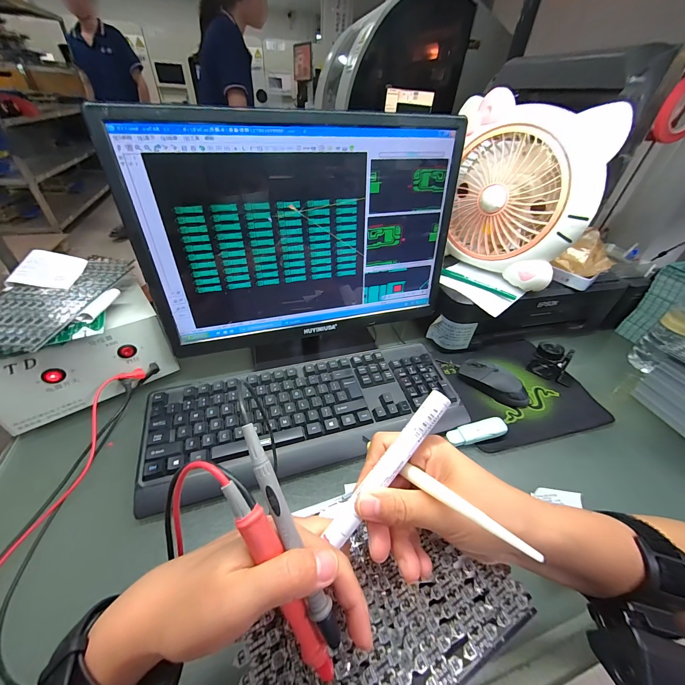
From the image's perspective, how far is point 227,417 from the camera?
0.386m

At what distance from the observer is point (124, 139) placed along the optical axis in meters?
0.298

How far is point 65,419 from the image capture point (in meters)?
0.414

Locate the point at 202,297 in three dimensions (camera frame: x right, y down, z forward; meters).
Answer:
(-0.298, -0.096, 0.624)

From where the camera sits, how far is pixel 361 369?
18.22 inches

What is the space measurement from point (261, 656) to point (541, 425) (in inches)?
17.21

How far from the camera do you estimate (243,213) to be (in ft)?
1.195

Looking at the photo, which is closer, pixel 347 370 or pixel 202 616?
pixel 202 616

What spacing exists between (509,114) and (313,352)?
1.649 ft

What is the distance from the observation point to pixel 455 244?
0.555 meters

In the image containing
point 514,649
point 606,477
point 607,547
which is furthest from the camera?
point 606,477

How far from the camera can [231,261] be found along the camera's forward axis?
391 mm

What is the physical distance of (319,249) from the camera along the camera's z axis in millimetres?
418

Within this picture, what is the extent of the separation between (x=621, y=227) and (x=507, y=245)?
4.137 feet

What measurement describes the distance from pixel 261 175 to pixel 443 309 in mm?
607

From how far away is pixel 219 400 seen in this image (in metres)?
0.402

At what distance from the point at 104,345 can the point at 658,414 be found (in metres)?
0.833

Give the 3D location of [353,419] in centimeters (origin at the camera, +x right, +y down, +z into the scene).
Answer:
(1.5, 10.6, 40.1)

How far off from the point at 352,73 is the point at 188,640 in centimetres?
285.5

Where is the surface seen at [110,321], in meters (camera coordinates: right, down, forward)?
(-0.310, -0.028, 0.391)

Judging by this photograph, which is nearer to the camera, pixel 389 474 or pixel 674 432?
pixel 389 474

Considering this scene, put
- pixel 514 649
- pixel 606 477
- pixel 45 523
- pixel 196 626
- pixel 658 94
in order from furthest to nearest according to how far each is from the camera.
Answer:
1. pixel 658 94
2. pixel 606 477
3. pixel 45 523
4. pixel 514 649
5. pixel 196 626

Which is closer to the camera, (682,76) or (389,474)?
(389,474)
